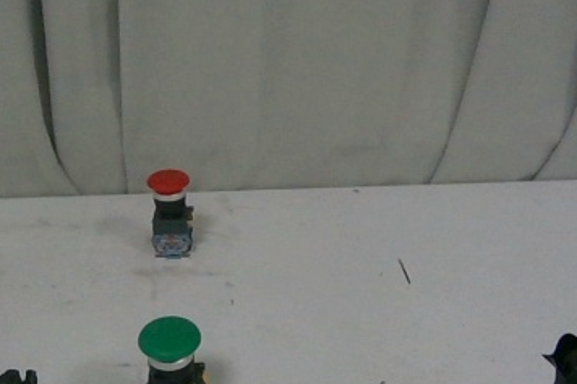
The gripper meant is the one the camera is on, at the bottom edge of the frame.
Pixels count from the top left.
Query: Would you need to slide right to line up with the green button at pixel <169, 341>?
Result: nope
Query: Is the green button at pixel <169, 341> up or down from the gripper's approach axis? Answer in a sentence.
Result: To aim directly at the green button at pixel <169, 341>, the end effector must shift, in its own frame, down.
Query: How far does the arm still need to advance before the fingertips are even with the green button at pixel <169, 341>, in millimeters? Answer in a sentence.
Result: The gripper's remaining advance to be level with the green button at pixel <169, 341> is 230 millimetres.
